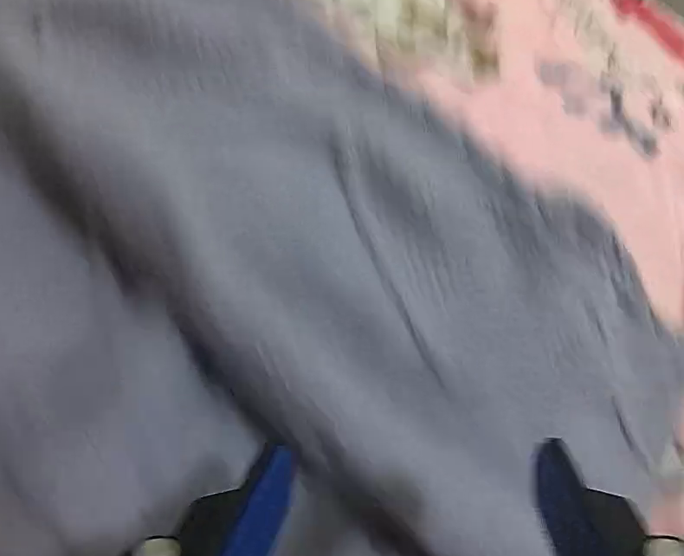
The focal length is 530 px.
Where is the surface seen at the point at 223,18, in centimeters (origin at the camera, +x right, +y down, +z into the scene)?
(-6.8, -14.1, 26.4)

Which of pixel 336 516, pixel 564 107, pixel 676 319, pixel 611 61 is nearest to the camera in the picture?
pixel 336 516

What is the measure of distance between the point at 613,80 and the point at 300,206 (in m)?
0.604

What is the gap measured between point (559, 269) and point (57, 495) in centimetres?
24.1

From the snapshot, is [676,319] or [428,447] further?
[676,319]

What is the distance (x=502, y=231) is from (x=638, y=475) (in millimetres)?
142

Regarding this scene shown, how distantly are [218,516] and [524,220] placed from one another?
222 mm

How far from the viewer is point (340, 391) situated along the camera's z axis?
175 mm

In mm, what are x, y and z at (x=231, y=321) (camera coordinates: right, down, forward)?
(-35, 14, 169)

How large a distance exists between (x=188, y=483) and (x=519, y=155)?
334 millimetres

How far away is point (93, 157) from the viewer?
0.593 ft

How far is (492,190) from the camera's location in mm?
258

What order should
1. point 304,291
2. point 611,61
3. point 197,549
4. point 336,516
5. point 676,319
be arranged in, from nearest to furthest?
point 197,549, point 336,516, point 304,291, point 676,319, point 611,61

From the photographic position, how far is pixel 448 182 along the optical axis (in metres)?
0.245

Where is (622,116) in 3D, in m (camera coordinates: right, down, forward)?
(0.316, -0.195, 0.539)

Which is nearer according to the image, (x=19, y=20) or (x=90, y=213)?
(x=90, y=213)

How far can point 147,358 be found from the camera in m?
0.158

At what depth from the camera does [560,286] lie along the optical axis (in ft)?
0.830

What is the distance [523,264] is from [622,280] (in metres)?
0.073

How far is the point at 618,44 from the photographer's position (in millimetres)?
769

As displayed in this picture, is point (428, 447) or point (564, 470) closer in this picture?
point (564, 470)

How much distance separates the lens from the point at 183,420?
0.495 ft

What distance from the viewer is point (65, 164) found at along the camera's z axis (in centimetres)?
17.9
